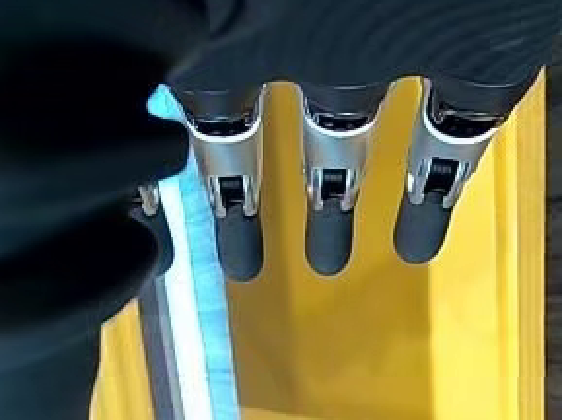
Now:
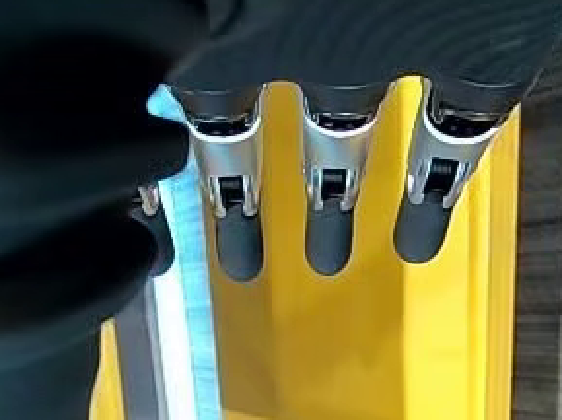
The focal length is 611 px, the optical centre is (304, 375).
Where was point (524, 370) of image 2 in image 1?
[553, 352]
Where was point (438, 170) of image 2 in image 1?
on the gripper
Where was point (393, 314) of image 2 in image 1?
[417, 296]
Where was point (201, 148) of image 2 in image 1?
on the gripper
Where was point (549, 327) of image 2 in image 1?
out of view
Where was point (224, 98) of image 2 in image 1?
on the gripper
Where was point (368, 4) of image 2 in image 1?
on the gripper
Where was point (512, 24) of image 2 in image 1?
on the gripper
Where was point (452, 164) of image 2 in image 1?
on the gripper
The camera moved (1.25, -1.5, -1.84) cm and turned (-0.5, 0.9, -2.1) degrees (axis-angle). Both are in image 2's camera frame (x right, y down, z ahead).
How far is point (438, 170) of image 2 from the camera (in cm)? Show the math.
In image 1: it moves with the camera, so can't triangulate
Estimated depth ≈ 14.3 cm
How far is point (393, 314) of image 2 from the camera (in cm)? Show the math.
In image 1: (417, 296)
Lens distortion: small
Corrected for the turn = (417, 296) rotated by (0.5, -0.9, 2.1) degrees = (410, 295)
Shift in y = 295 - 314 = -19 px
Pixels from centre = 295 - 375 = -80 px
Depth = (focal length · move down - pixels from centre · move ahead) / shift = (611 · (-1.5) - (-80) · (-1.84)) / (-19) = (-916.5 - 147.2) / (-19) = -1063.7 / (-19) = 56.0 cm
